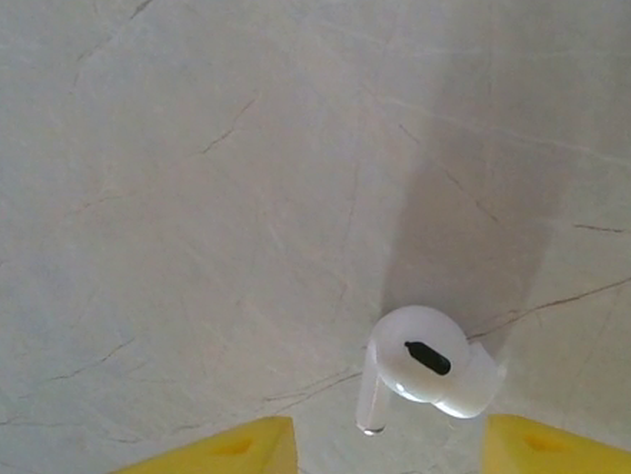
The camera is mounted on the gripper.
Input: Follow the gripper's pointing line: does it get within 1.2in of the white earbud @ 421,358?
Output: yes
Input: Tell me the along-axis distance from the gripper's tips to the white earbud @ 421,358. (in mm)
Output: The approach-axis offset between the TCP and the white earbud @ 421,358 is 6mm.
